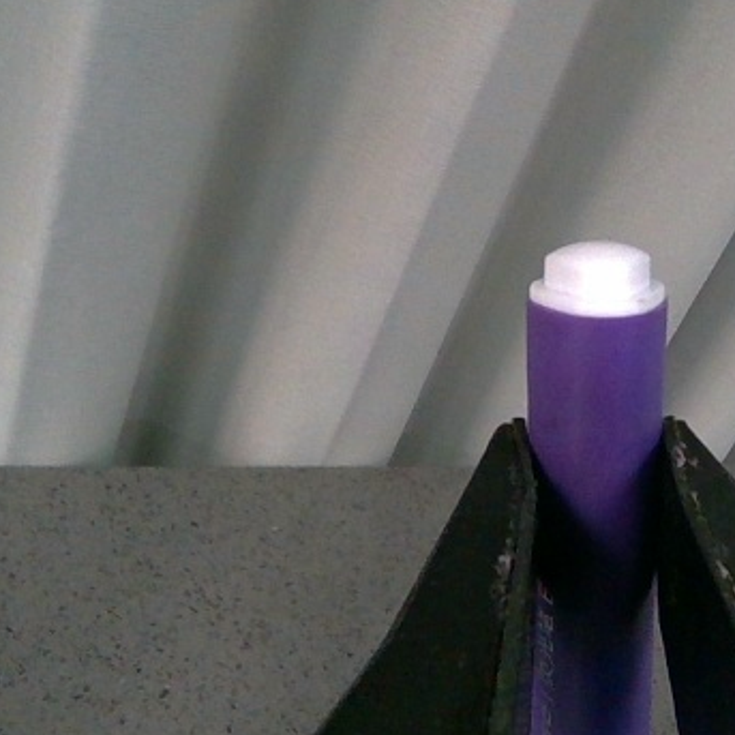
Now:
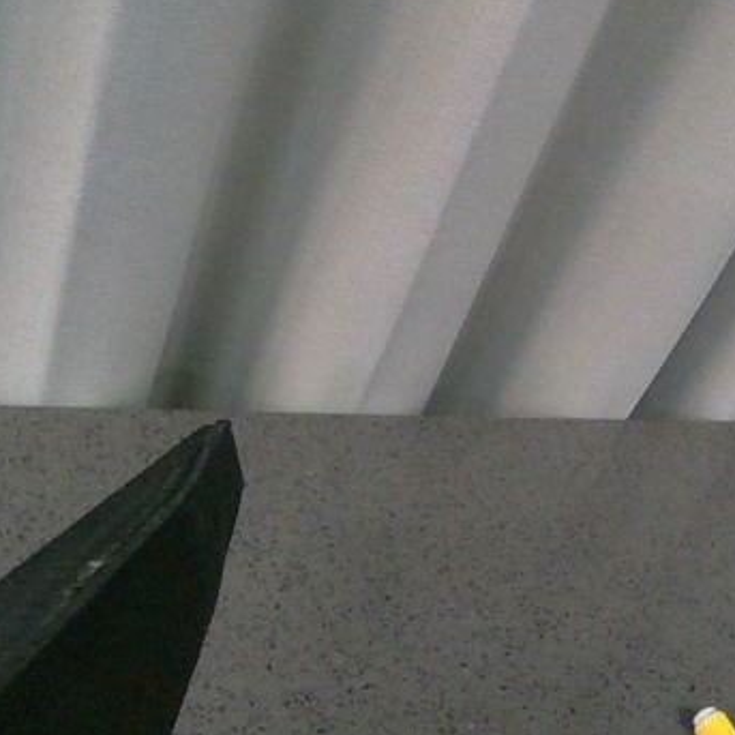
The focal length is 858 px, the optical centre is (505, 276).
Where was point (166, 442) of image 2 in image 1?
[129, 500]
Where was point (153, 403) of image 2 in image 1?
[118, 460]
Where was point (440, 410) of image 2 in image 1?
[408, 457]
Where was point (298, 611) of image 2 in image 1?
[260, 671]
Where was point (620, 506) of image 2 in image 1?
hidden
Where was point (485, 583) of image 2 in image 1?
hidden
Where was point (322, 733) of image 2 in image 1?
out of view
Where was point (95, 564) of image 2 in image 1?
on the gripper
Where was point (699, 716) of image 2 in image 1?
out of view
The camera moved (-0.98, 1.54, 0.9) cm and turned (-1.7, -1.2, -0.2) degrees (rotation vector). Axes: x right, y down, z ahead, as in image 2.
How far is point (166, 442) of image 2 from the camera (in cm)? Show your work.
Same point in image 1: (129, 500)
Lens distortion: small
With the camera's turn undone = (129, 500) rotated by (1.7, 1.2, 0.2) degrees = (152, 470)
Shift in y = 470 - 442 = 28 px
Pixels from centre = 470 - 276 = 194 px
Depth = (focal length * move down - pixels from centre * move ahead) / shift = (858 * 1.54 - 194 * 0.9) / 28 = (1321.32 - 174.6) / 28 = 1146.72 / 28 = 41.0 cm
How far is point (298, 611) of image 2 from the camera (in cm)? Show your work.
Same point in image 1: (260, 671)
Lens distortion: small
With the camera's turn undone = (260, 671) rotated by (1.7, 1.2, 0.2) degrees = (281, 638)
Shift in y = 638 - 611 = 27 px
Pixels from centre = 638 - 276 = 362 px
Depth = (focal length * move down - pixels from centre * move ahead) / shift = (858 * 1.54 - 362 * 0.9) / 27 = (1321.32 - 325.8) / 27 = 995.52 / 27 = 36.9 cm
